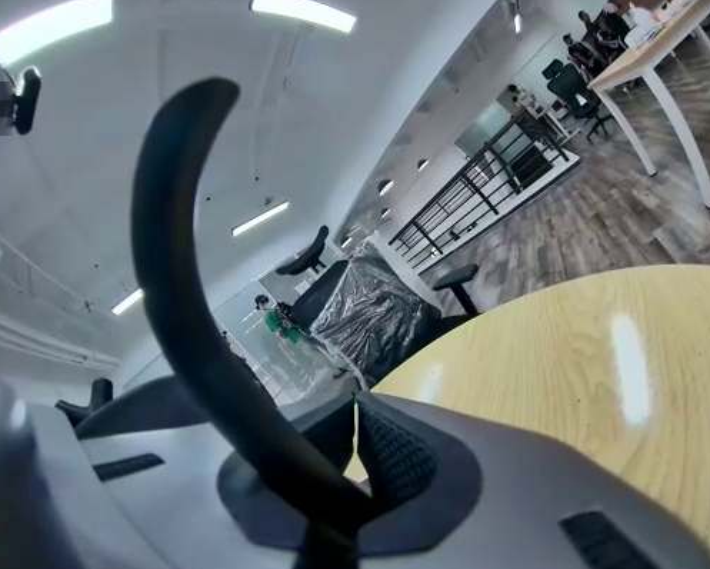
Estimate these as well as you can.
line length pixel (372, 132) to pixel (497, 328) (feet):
13.2
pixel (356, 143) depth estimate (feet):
11.6
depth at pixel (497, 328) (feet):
0.8
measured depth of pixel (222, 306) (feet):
12.8
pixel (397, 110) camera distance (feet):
9.2
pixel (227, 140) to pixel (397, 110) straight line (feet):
8.7
